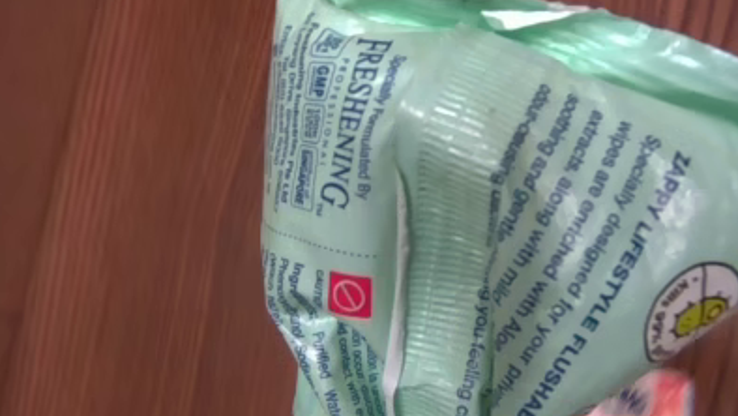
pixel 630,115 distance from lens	6.4 centimeters
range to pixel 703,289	6.5 centimeters
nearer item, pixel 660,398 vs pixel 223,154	pixel 660,398
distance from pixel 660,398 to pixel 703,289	17.7 centimeters
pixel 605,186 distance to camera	6.3 centimeters
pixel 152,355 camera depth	36.3 centimeters
